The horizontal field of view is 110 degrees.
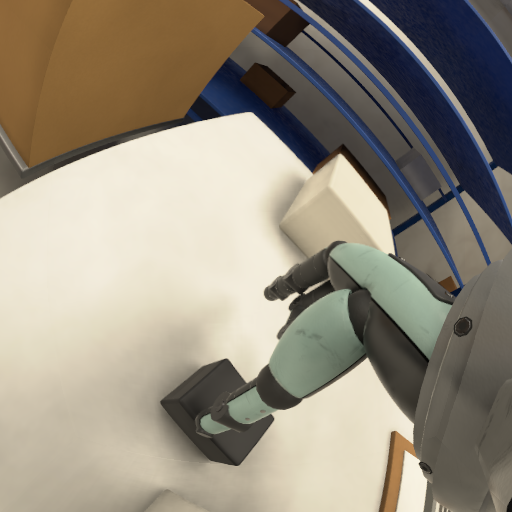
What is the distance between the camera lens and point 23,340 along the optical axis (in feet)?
0.311

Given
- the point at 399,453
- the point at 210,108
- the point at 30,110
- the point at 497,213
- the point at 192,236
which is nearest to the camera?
the point at 192,236

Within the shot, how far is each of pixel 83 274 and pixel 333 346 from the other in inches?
5.58

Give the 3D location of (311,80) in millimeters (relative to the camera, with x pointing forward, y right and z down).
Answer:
(1140, 284, -898)

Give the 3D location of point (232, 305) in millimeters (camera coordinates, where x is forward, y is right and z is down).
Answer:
(203, -18, 38)

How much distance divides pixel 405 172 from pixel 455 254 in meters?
1.982

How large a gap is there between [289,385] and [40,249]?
0.500ft

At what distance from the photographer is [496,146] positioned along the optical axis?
1580 millimetres

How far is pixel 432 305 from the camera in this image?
0.055 m

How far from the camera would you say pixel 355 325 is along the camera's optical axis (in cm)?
7.2

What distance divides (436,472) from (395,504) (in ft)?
1.052

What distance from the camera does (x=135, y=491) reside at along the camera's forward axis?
0.090 m

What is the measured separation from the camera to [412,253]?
3.283 meters

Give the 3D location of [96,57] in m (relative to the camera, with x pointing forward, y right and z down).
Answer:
(0.450, -0.398, -0.495)

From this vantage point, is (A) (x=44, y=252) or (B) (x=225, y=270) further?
(B) (x=225, y=270)

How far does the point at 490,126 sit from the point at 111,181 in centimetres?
266.7

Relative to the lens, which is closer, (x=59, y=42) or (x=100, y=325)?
(x=100, y=325)

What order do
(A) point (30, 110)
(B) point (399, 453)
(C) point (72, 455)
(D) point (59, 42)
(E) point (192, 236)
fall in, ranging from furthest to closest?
1. (A) point (30, 110)
2. (D) point (59, 42)
3. (B) point (399, 453)
4. (E) point (192, 236)
5. (C) point (72, 455)

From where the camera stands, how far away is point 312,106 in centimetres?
276.3

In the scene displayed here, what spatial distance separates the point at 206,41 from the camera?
29.22 inches

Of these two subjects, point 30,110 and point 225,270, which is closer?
point 225,270

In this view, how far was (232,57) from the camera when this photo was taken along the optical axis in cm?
269.2

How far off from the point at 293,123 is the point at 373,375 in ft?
8.004
